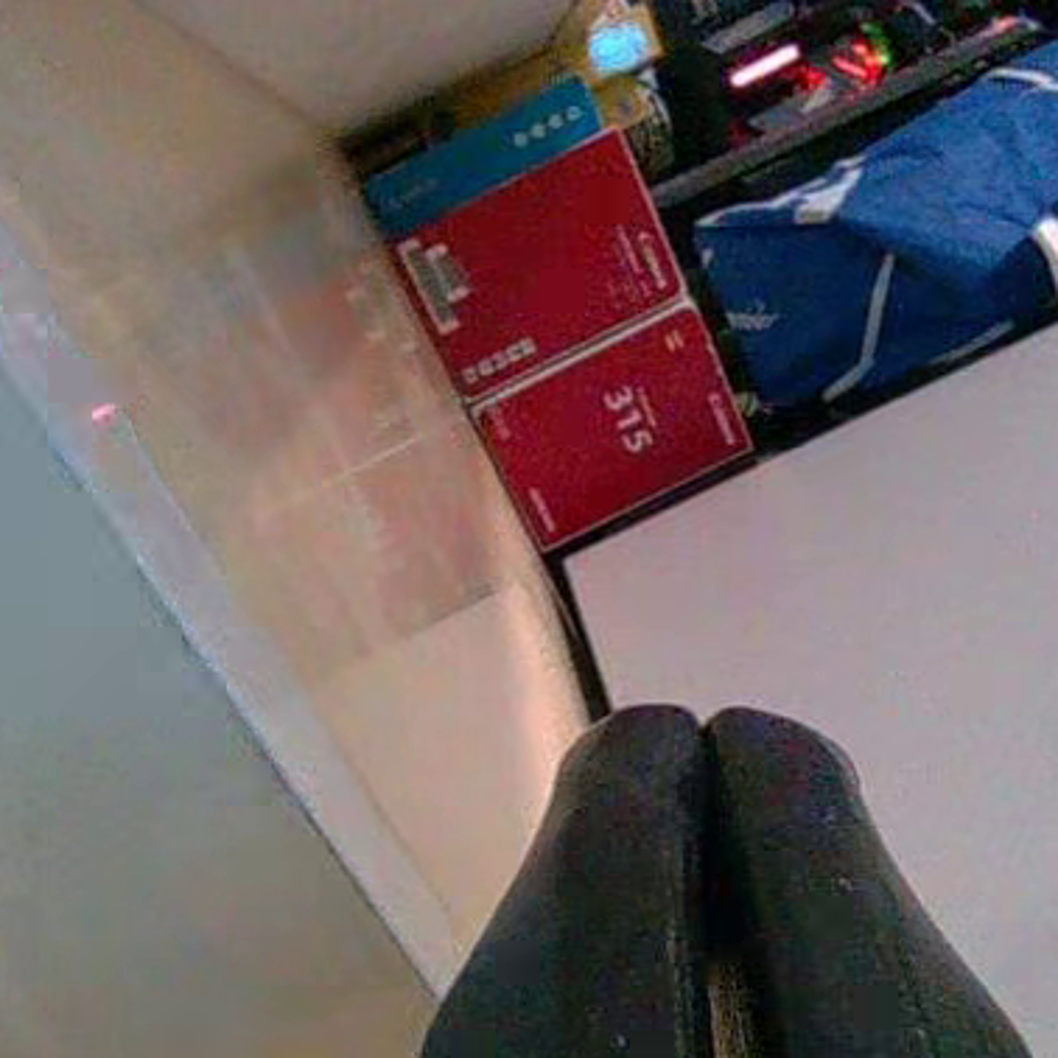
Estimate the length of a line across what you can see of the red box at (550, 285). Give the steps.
Real size ≈ 9.8 cm
Endpoints: (503, 189), (579, 345)
Size in the image = √((579 - 503)² + (345 - 189)²) = 174 px
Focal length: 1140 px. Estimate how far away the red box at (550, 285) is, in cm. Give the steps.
Depth = focal length · real size / size in the image = 1140 · 9.8 / 174 = 64.2 cm
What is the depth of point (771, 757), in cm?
8.5
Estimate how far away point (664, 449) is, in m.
0.714
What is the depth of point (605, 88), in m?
0.793
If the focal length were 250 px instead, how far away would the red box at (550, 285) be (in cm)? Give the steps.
Depth = focal length · real size / size in the image = 250 · 9.8 / 174 = 14.1 cm
